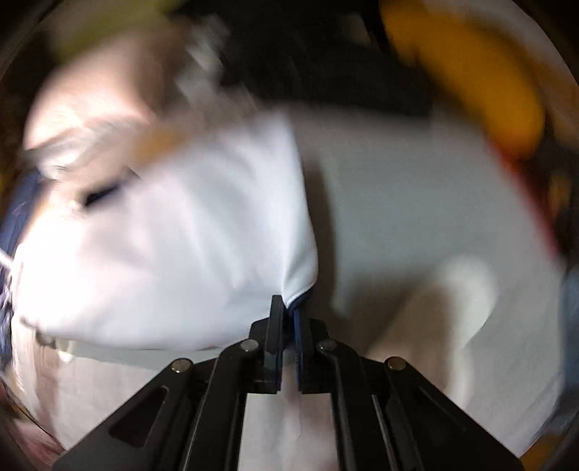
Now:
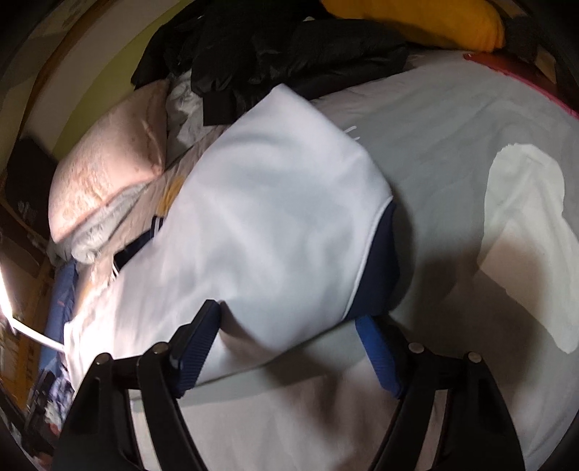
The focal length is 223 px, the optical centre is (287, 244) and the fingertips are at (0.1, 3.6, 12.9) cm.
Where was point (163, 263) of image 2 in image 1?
[129, 230]
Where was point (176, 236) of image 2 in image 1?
[144, 210]
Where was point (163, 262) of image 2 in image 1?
[129, 229]
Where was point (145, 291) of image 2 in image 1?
[108, 246]
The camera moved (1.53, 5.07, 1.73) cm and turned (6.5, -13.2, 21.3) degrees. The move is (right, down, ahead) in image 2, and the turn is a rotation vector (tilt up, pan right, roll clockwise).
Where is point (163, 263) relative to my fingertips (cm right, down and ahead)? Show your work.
In image 1: (129, 230)
Lens distortion: too large to triangulate
Estimated depth: about 19.7 cm
Right of the camera: about -12.4 cm
Down from the camera: about 1.9 cm
Offset = (right, down, depth) - fingertips = (-12.4, 1.9, 19.7) - (0.1, 3.6, 12.9) = (-12.5, -1.7, 6.8) cm
If I closed now, would that point be between the fingertips? no
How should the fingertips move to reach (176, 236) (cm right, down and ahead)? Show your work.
In image 1: (144, 210)
Lens distortion: too large to triangulate
Estimated depth: about 18.5 cm
Right of the camera: about -10.1 cm
Down from the camera: about -0.8 cm
Offset = (right, down, depth) - fingertips = (-10.1, -0.8, 18.5) - (0.1, 3.6, 12.9) = (-10.2, -4.4, 5.6) cm
If I closed now, would that point be between the fingertips? no
